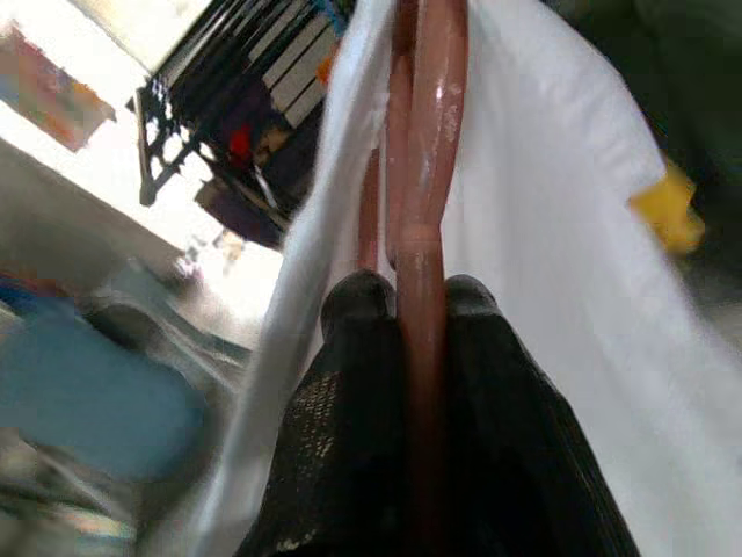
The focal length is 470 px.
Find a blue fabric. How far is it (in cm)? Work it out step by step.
Pixel: (81, 395)
Opposite edges: (67, 452), (121, 348)
Span in pixels = sqrt((121 - 67)^2 + (452 - 348)^2) = 117 px
True span ≈ 23.0 cm
Distance from the camera = focal length * true span / span in pixels = 470 * 23.0 / 117 = 92.4 cm
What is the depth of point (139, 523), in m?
0.931
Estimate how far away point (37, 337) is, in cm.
92.5
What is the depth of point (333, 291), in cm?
8.2
